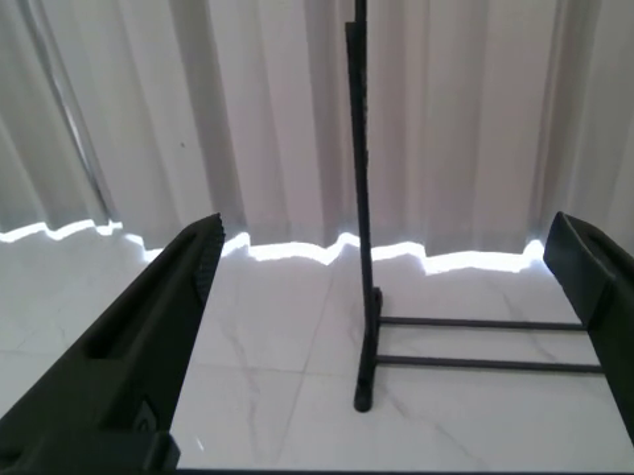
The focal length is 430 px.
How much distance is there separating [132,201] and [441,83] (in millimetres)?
1099

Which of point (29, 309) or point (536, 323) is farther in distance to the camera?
point (29, 309)

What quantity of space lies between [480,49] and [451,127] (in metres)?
0.215

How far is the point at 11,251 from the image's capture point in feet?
5.143

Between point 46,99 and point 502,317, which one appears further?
point 46,99

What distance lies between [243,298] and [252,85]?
24.19 inches

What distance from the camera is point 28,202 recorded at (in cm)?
174.8

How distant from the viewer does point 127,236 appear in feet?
5.183

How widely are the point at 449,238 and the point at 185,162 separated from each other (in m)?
0.891

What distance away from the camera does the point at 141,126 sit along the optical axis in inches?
55.90

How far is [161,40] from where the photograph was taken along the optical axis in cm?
125.1

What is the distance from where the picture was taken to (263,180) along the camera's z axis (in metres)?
1.402

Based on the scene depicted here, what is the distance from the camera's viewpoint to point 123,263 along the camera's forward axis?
1448 mm

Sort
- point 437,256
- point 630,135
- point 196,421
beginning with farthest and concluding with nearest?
point 437,256, point 630,135, point 196,421

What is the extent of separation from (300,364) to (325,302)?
22.7 centimetres

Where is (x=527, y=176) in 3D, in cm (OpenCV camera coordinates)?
(61.8, -18.0, 121.6)

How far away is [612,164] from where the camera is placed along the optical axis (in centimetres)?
114.9

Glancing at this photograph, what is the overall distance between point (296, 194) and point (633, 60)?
0.983 metres

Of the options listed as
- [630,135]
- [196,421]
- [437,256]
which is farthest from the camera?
[437,256]

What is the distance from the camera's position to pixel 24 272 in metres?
1.450

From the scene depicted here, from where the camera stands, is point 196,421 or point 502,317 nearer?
point 196,421

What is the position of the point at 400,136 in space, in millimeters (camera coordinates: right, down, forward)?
(252, -301, 1273)

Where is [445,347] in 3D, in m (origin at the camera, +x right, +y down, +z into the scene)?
(0.319, 0.272, 1.040)
